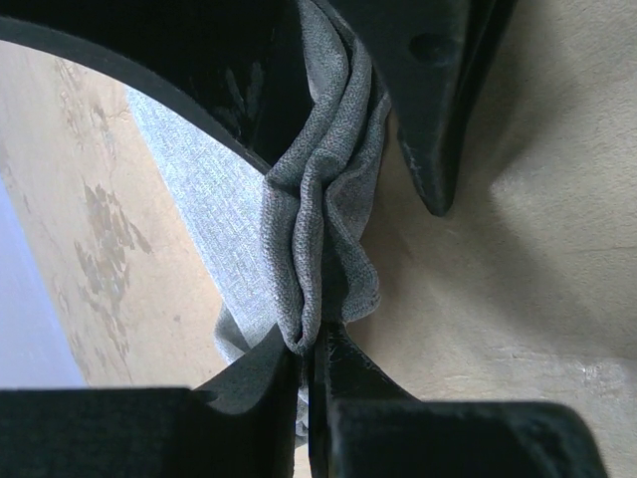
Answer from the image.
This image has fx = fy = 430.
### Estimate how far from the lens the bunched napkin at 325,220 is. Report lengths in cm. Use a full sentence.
Along the camera's viewing axis, the bunched napkin at 325,220 is 12.3 centimeters out.

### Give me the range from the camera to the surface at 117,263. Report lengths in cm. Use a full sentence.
In this image, the depth of the surface at 117,263 is roughly 36.8 centimeters.

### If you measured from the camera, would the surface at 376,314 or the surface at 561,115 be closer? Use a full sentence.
In the comparison between the surface at 376,314 and the surface at 561,115, the closer to the camera is the surface at 561,115.

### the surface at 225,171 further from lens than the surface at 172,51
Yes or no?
Yes

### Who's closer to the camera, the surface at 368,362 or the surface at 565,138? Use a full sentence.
Between the surface at 368,362 and the surface at 565,138, the one closer to the camera is the surface at 368,362.

